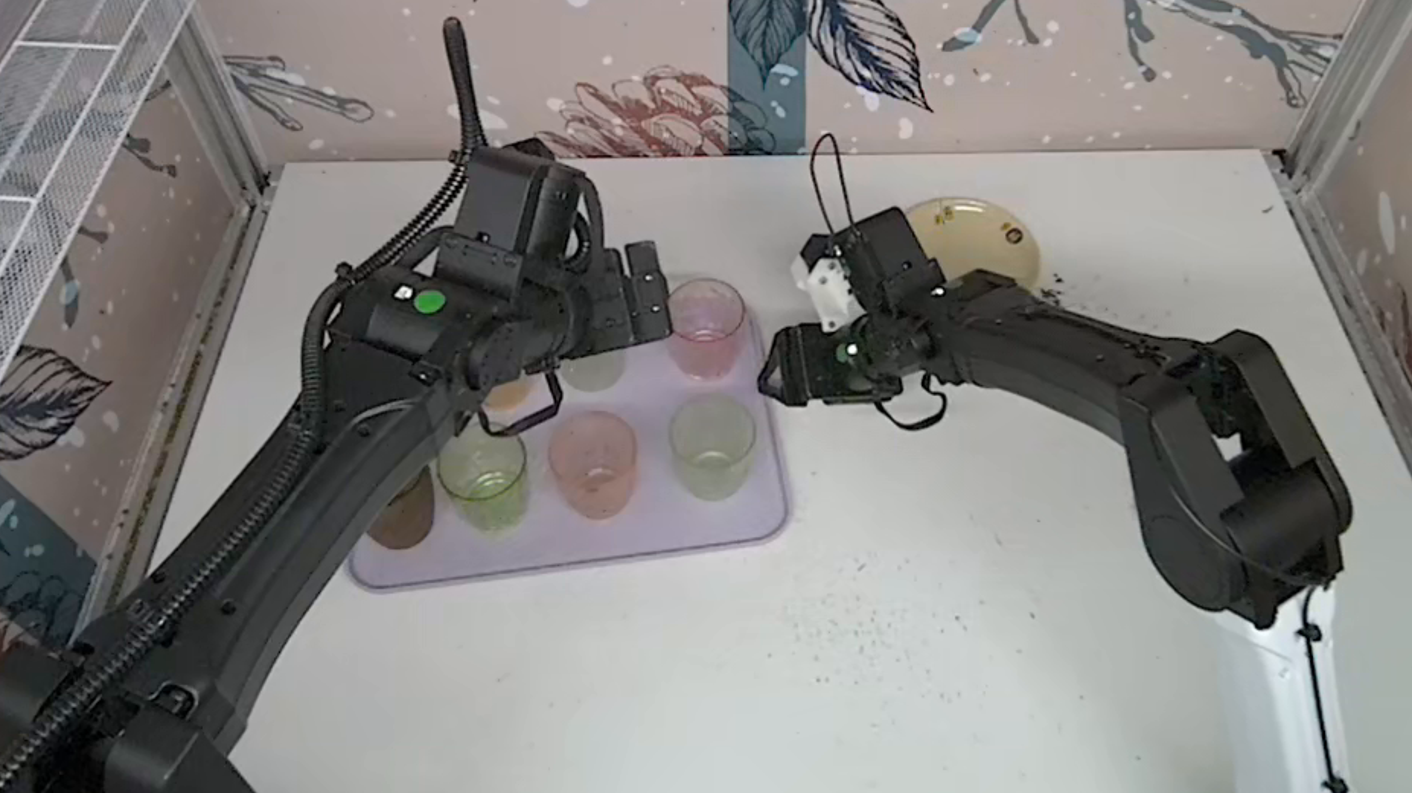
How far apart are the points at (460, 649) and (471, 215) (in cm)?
45.5
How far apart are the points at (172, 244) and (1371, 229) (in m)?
1.27
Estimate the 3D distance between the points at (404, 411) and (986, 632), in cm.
57.4
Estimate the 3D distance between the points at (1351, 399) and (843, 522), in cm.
50.7
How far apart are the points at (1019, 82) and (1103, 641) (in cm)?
58.4
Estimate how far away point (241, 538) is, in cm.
46.2
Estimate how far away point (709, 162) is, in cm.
125.6
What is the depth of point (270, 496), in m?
0.47
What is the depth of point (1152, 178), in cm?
122.9
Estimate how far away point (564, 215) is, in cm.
62.6
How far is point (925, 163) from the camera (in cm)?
122.3
